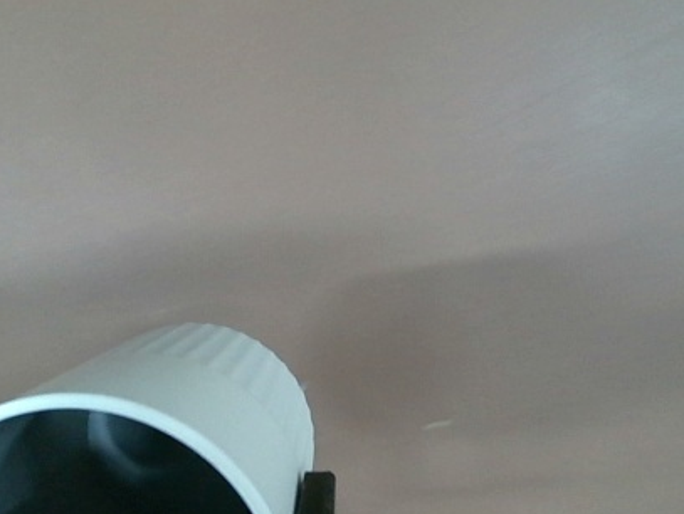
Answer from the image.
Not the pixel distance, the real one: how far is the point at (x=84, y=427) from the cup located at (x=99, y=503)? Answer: About 2.4 centimetres apart.
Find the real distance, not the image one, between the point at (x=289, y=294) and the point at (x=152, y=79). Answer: Around 11.9 centimetres.
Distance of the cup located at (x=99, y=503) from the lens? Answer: 19.7 centimetres.
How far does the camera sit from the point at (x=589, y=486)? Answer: 30.2 centimetres, roughly.
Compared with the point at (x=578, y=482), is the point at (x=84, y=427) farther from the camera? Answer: No
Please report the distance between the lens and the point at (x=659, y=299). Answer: I'd say 28.8 centimetres.
